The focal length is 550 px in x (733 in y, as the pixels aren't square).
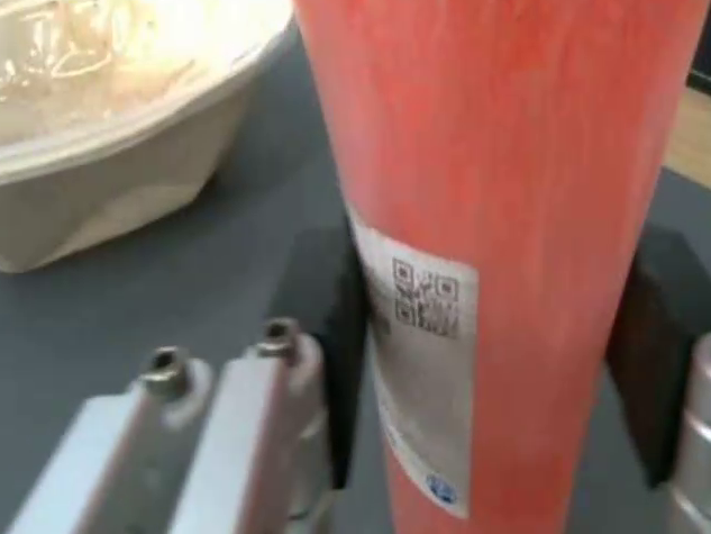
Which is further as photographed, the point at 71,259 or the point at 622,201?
the point at 71,259

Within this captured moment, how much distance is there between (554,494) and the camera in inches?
4.36

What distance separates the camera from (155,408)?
0.256 ft

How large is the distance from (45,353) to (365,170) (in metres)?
0.218

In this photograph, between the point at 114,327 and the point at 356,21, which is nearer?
the point at 356,21

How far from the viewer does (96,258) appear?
0.277 m

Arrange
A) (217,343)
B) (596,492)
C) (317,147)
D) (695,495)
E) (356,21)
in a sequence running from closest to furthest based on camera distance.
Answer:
1. (356,21)
2. (695,495)
3. (596,492)
4. (217,343)
5. (317,147)

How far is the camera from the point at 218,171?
31.1 cm

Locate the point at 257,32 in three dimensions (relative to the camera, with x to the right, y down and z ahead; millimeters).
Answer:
(-47, -87, 273)

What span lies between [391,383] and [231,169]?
0.746 ft

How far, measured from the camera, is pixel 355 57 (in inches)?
2.52

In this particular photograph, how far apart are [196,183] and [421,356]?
0.687 feet

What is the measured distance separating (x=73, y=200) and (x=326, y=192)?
0.372 ft

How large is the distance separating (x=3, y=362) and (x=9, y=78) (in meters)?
0.118

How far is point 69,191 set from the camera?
0.752 feet

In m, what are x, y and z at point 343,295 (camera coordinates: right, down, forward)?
(-0.002, 0.003, 0.094)

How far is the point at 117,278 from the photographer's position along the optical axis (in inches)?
10.56

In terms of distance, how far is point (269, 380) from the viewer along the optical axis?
0.074m

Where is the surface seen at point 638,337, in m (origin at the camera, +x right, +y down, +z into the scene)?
(0.052, 0.010, 0.094)

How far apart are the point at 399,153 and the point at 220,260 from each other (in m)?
0.213

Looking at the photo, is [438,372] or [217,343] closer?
[438,372]

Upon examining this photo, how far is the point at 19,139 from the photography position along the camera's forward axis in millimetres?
289

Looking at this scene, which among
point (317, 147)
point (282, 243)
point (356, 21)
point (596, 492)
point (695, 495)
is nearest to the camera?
point (356, 21)
